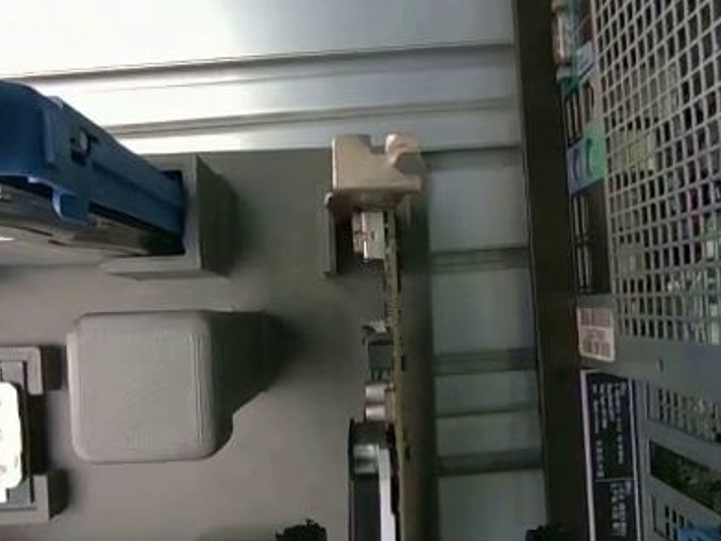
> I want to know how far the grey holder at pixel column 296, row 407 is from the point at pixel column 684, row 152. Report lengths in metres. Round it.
0.17 meters
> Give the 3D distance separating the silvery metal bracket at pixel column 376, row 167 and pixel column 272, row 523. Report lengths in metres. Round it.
0.17 meters
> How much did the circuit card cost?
I can't tell the circuit card's price from a photo.
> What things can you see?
I can see a circuit card with a metal bracket, a blue object in a grey holder, a grey block, metal rails and a perforated metal panel with labels.
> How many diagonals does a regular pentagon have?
A regular pentagon has five diagonals.
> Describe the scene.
The view looks down on a grey surface where a circuit card stands on edge with a metal bracket at one end. To the left are a blue object in a grey holder and a rounded grey block. Ridged metal runs along the top, and a perforated metal panel with labels is on the right.
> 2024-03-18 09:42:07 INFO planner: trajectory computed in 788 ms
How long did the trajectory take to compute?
It took 788 ms to compute.
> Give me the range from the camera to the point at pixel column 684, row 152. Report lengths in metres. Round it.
0.17 meters
